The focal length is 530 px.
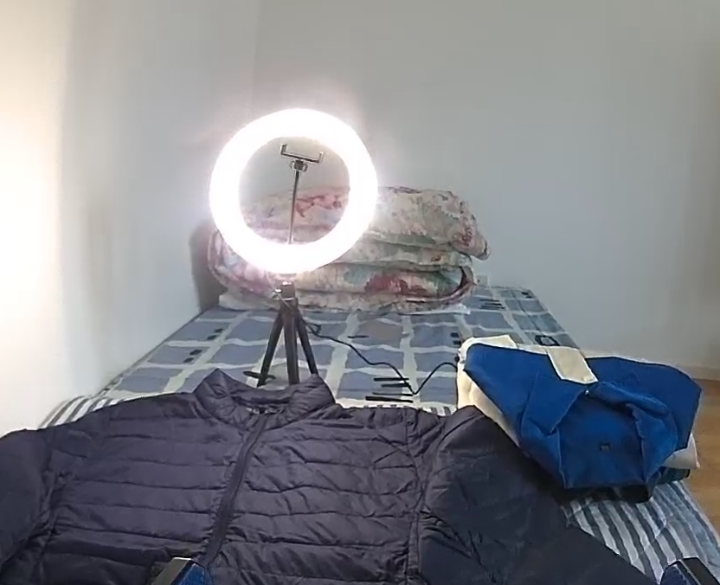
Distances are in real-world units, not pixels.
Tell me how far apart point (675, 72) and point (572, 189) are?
1.945ft

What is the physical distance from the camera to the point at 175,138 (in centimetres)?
116.5

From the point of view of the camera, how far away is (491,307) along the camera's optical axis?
4.702 ft

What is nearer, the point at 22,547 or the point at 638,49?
the point at 22,547

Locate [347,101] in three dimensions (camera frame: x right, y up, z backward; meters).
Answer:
(-0.054, 0.622, -1.659)

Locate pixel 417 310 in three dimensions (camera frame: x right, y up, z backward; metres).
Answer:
(0.144, -0.044, -1.339)

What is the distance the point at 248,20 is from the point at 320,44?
0.250 metres

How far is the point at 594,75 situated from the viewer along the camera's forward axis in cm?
154.8

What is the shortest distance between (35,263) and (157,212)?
0.429m

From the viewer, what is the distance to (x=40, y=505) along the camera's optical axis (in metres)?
0.464

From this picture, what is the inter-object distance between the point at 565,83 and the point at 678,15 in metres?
0.531

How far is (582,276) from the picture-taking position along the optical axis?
168.3 cm

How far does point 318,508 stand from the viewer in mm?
510

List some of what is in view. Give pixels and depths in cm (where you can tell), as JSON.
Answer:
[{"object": "folded blue garment", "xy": [594, 413], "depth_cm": 55.6}, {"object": "tripod", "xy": [292, 196]}]

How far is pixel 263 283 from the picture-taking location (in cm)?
131.9

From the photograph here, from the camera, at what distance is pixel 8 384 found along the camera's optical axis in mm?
634

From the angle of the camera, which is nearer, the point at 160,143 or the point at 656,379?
the point at 656,379

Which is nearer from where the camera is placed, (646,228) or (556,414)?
(556,414)
